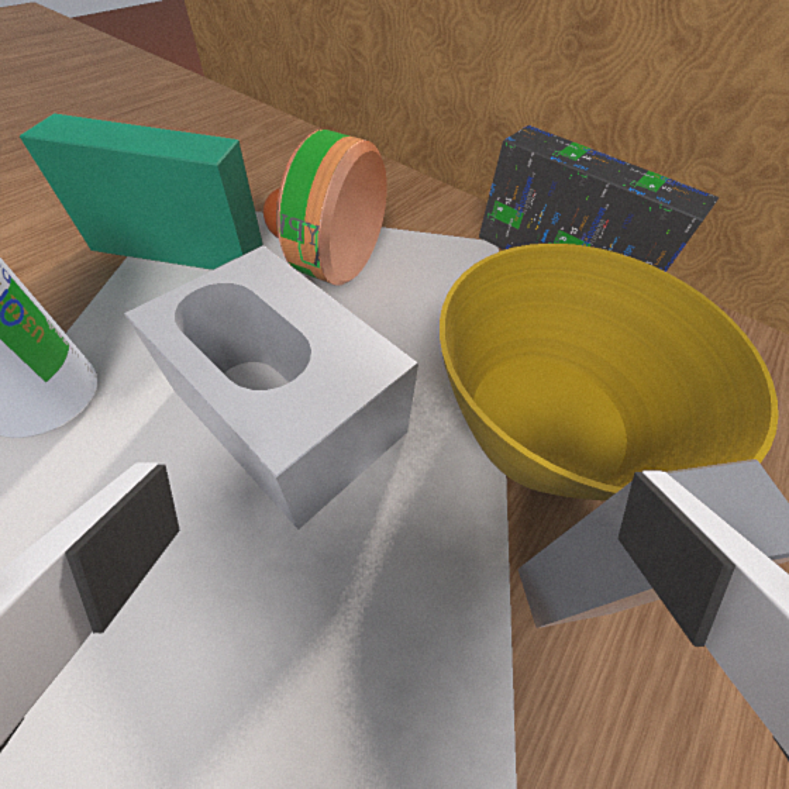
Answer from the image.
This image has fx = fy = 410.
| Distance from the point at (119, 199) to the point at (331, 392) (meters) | 0.21 |
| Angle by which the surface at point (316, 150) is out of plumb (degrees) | 76 |
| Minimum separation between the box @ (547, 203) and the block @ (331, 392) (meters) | 0.17 |
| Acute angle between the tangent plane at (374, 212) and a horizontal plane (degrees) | 90 |
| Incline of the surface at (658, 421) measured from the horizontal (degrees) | 65 |
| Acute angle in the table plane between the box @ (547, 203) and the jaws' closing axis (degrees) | 39 |
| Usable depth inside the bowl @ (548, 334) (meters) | 0.06 |
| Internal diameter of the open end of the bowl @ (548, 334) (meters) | 0.13 |
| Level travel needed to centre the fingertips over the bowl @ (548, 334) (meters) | 0.12 |
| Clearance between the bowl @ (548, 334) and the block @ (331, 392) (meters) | 0.01 |
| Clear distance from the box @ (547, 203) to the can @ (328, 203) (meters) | 0.08 |
